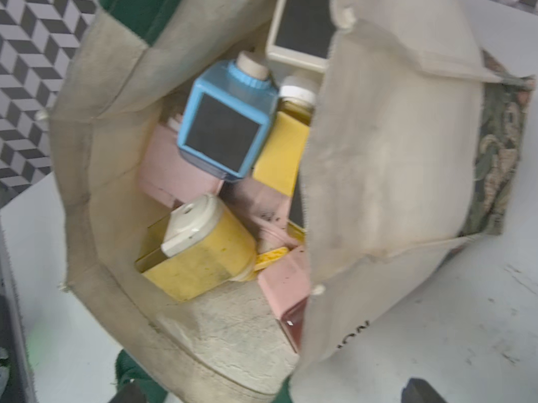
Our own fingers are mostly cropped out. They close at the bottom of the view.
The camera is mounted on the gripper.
- How much lateral travel brings the tool tip in line with the yellow sharpener at (199, 245)?
A) 0.035 m left B) 0.035 m right
- A
- How far forward of the tool tip is the yellow sharpener at (199, 245), along the tool axis?
A) 0.308 m B) 0.165 m C) 0.089 m D) 0.048 m
- B
